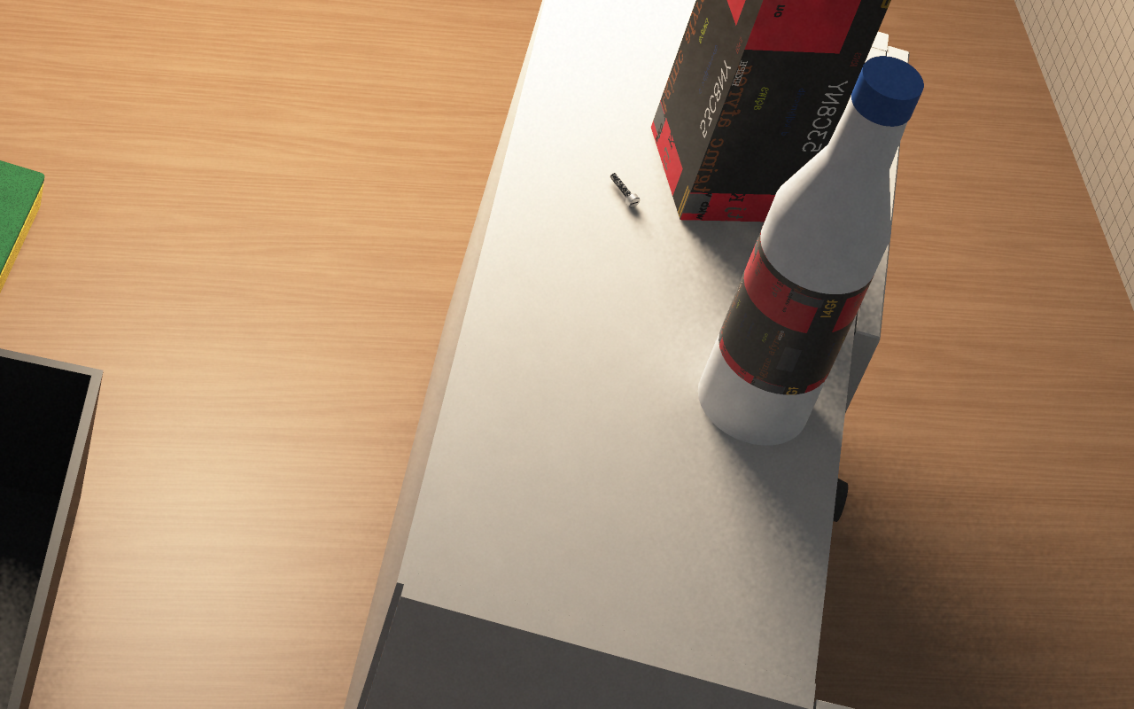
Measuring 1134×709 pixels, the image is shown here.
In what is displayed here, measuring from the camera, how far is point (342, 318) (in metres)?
1.898

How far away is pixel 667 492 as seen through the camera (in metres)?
1.415

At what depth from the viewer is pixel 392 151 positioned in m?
2.021

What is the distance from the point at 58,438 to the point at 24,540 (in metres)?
0.068

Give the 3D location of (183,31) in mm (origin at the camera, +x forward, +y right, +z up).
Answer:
(2054, -280, 236)

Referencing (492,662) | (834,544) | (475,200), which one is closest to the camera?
(492,662)

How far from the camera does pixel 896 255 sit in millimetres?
2075

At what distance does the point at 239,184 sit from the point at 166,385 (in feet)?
0.655

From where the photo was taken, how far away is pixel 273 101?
2.026 m

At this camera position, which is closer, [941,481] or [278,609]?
[278,609]

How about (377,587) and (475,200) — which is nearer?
(377,587)

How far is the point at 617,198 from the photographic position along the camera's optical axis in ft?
5.094

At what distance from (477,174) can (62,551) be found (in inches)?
20.46

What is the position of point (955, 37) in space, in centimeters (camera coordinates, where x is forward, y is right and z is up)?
(227.0, 31.4, 25.6)

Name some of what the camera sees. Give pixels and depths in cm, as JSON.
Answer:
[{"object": "bolt", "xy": [630, 197], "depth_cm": 154.6}]

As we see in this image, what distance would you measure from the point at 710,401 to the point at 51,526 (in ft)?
1.573

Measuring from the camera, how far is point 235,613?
5.614ft

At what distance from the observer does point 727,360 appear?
1.428 m
